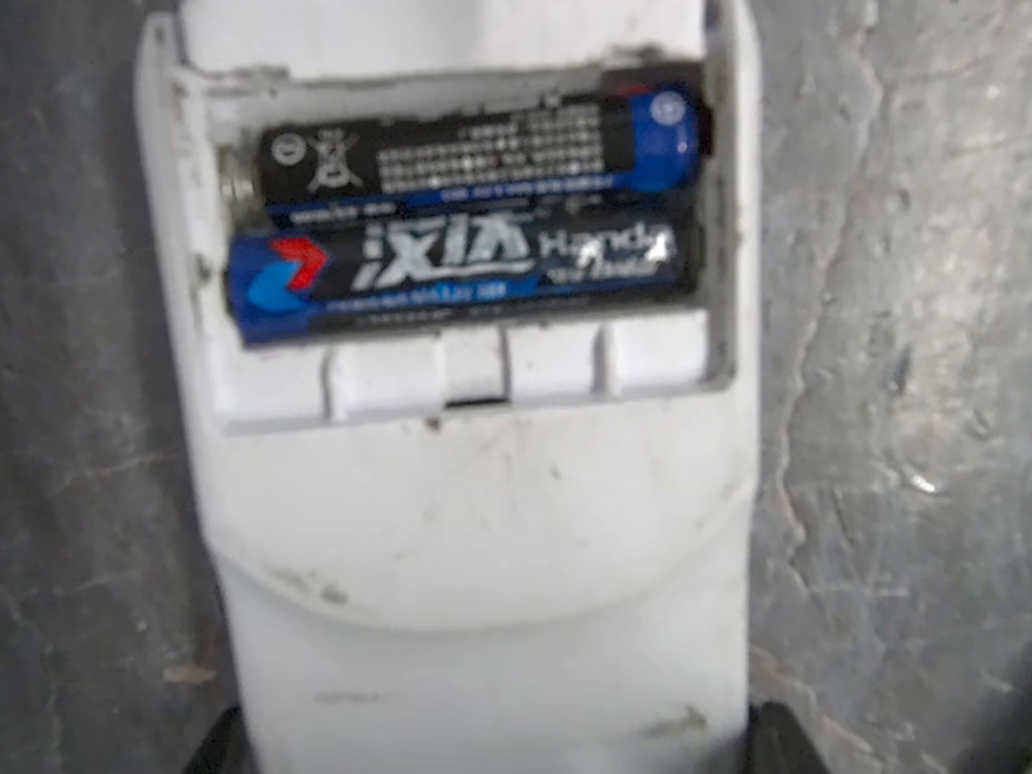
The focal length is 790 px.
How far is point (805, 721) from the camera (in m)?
0.10
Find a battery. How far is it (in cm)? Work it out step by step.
Pixel: (447, 266)
Opposite edges: (228, 292), (699, 235)
Apparent size = √((699 − 228)² + (292 − 235)²) = 474 px
Physical size ≈ 4.5 cm
Distance from the camera = focal length × physical size ÷ apparent size = 790 × 4.5 ÷ 474 = 7.5 cm
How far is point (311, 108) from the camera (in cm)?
7.4
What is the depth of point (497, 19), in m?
0.07
